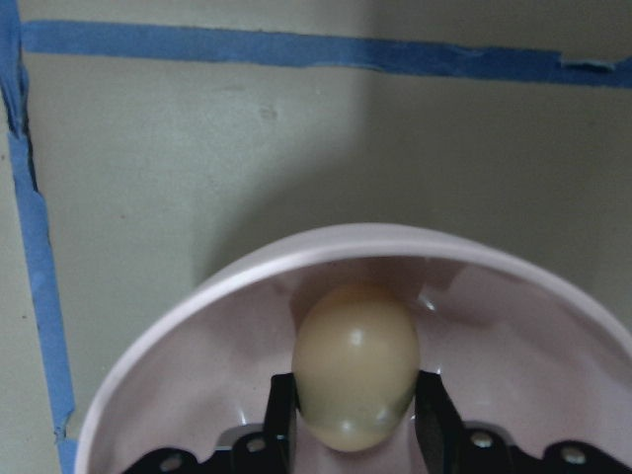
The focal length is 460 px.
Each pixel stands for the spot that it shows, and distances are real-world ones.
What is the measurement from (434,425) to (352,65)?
0.364ft

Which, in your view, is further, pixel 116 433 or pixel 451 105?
pixel 451 105

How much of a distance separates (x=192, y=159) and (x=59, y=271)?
6.6 centimetres

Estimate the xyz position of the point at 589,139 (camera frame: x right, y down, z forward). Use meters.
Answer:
(0.092, -0.033, 0.156)

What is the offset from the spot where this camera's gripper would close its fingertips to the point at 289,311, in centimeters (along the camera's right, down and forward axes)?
(-2.3, -3.1, 0.3)

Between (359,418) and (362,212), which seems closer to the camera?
(359,418)

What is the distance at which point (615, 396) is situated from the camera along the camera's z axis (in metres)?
0.13

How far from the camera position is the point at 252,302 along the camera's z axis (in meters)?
0.16

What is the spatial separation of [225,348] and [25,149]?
3.74 inches

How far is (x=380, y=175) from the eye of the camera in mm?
158

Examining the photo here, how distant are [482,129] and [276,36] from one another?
74mm

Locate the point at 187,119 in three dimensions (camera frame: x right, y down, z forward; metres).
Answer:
(-0.044, -0.038, 0.150)

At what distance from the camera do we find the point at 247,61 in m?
0.14

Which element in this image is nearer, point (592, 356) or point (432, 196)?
point (592, 356)

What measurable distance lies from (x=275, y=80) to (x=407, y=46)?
43mm

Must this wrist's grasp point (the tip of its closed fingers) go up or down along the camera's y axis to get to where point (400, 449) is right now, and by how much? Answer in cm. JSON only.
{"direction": "down", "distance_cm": 2.6}

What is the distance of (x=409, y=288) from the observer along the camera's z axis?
0.528 feet

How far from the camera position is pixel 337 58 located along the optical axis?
145 millimetres

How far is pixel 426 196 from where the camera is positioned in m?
0.16

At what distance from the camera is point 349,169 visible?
0.16 meters

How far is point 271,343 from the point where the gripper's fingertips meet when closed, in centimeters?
3.6

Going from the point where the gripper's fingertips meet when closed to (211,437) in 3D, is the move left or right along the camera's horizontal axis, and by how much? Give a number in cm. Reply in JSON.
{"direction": "left", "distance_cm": 5.1}

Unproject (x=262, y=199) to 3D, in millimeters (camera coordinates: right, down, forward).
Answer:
(-20, -13, 159)

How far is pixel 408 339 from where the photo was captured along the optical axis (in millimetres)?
144
